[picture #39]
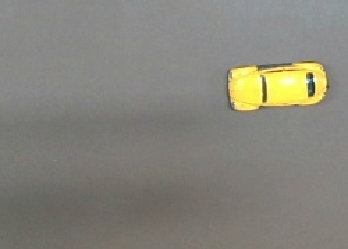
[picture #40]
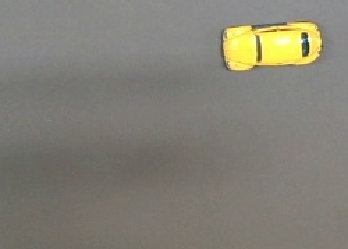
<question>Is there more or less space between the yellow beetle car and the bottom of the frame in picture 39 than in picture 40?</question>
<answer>Less</answer>
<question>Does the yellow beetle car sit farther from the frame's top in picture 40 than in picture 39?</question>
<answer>No</answer>
